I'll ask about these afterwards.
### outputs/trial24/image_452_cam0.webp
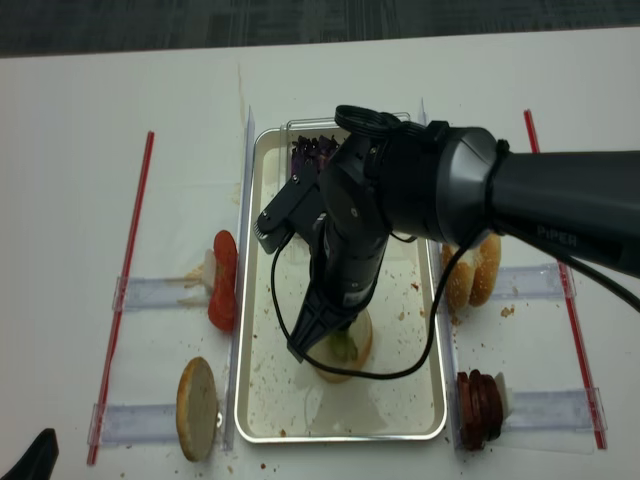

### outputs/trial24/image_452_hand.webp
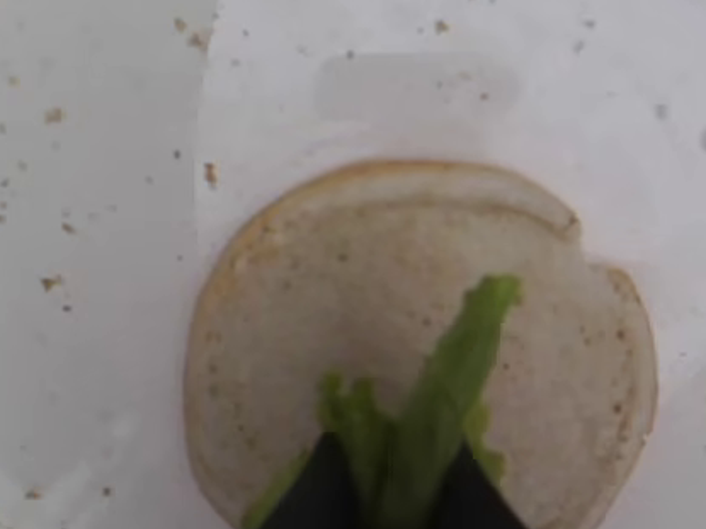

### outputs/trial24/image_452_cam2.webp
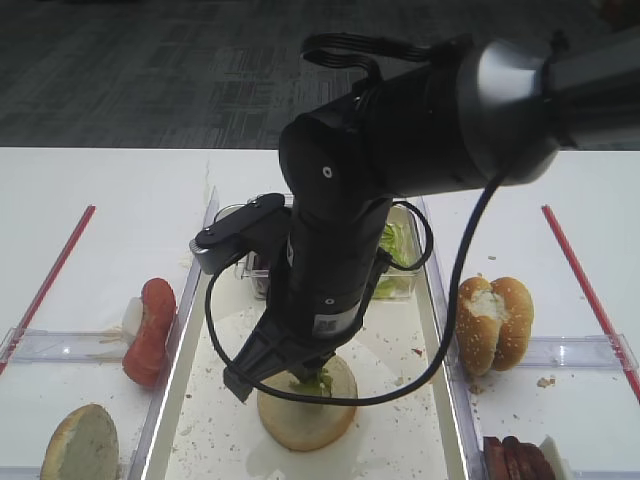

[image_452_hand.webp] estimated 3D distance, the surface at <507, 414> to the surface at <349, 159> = 2.4 in.
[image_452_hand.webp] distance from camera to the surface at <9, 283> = 7.0 in.
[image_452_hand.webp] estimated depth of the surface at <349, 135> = 6.5 in.
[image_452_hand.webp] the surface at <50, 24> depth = 6.6 in.
